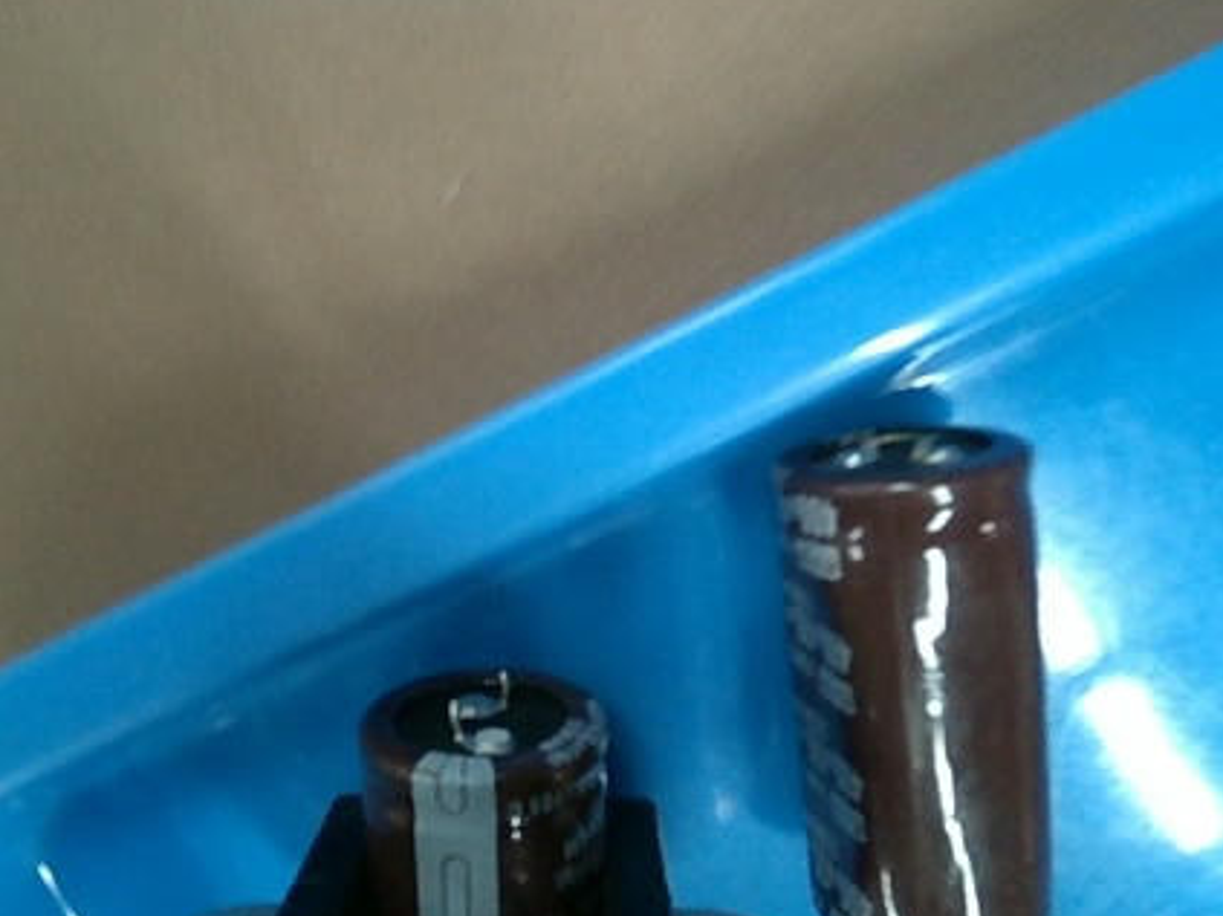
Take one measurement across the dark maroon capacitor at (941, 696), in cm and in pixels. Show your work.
Physical size: about 2.8 cm
Edge pixels: (799, 706), (1042, 690)
Apparent size = sqrt((1042 - 799)^2 + (706 - 690)^2) = 244 px
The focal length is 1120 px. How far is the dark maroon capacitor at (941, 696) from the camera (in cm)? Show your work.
Distance = focal length * physical size / apparent size = 1120 * 2.8 / 244 = 12.9 cm
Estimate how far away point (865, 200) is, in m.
0.14
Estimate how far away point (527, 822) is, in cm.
12.4
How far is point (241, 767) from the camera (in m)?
0.16
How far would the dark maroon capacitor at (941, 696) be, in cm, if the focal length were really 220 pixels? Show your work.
Distance = focal length * physical size / apparent size = 220 * 2.8 / 244 = 2.5 cm
